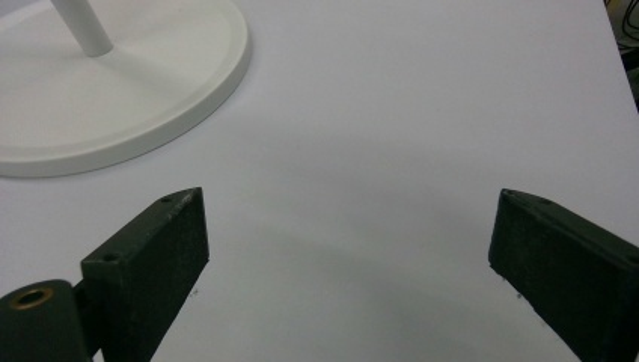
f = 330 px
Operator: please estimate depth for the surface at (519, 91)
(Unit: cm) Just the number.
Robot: 20.2
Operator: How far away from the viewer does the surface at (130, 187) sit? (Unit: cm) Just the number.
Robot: 16.4
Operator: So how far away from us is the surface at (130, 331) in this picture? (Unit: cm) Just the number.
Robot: 6.1
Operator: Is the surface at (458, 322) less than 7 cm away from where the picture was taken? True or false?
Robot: false
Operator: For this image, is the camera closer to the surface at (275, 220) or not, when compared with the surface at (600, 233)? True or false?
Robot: false
